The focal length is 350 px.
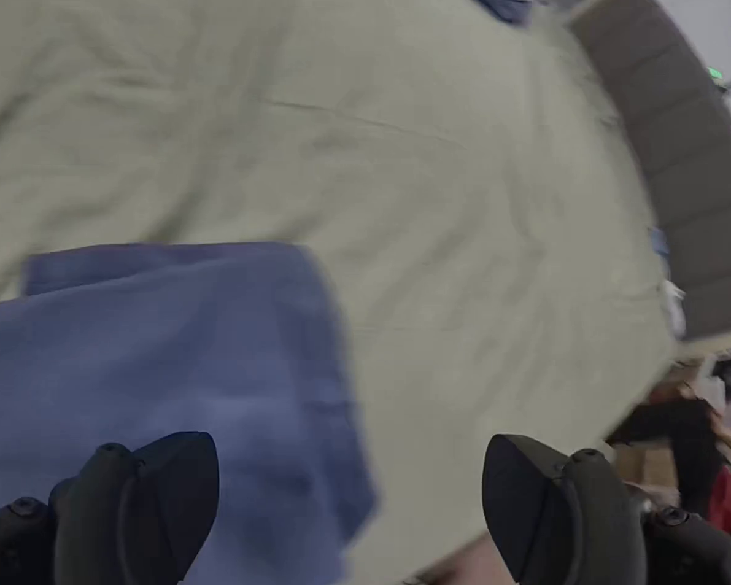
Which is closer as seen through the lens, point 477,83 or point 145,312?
point 145,312

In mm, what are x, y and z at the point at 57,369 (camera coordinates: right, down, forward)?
(-149, 39, 122)

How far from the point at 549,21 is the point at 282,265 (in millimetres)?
1149

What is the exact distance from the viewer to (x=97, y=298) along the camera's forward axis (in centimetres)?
14.0

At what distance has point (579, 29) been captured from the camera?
31.68 inches

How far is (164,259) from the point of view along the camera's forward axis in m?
0.169

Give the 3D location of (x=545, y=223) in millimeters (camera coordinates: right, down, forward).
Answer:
(222, -83, 389)

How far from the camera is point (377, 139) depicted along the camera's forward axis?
0.880 feet

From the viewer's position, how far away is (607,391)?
0.425 meters

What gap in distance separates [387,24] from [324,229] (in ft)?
0.928

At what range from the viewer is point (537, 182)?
1.318ft

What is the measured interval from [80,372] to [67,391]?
1.2 centimetres

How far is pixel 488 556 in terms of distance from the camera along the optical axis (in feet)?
0.815

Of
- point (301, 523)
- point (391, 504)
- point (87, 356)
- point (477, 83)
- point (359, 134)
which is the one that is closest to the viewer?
point (87, 356)

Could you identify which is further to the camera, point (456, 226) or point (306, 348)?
point (456, 226)

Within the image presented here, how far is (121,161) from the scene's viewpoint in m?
0.163

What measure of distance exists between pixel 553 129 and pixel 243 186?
1.724 ft

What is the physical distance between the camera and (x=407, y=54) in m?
0.321

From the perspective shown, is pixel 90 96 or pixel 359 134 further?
pixel 359 134

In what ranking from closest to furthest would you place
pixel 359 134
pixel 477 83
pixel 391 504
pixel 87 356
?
1. pixel 87 356
2. pixel 391 504
3. pixel 359 134
4. pixel 477 83

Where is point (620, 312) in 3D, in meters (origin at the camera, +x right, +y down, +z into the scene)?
(0.435, 0.037, 0.493)

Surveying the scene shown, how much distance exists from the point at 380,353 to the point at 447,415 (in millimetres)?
78

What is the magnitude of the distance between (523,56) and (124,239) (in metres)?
0.696
